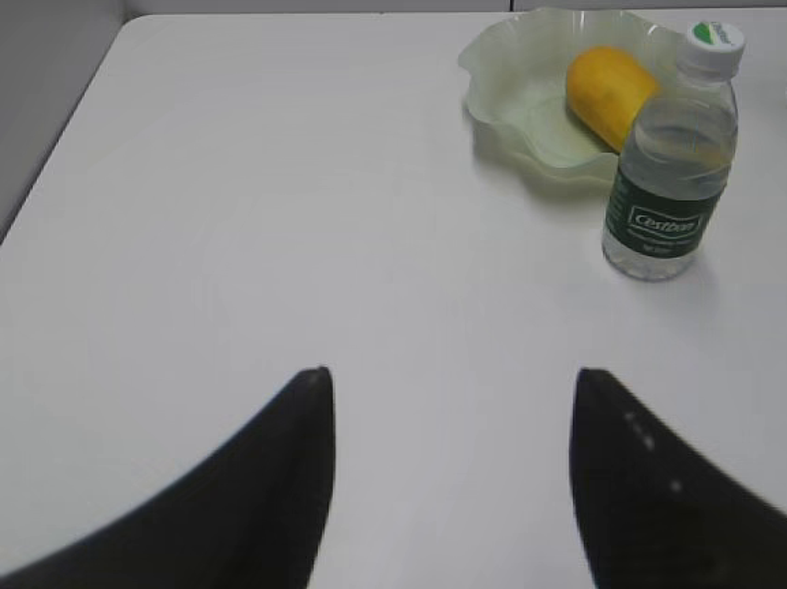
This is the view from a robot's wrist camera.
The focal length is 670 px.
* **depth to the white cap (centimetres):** 34
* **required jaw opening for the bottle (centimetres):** 6
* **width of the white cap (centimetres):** 3
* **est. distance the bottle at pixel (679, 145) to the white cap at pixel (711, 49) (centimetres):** 6
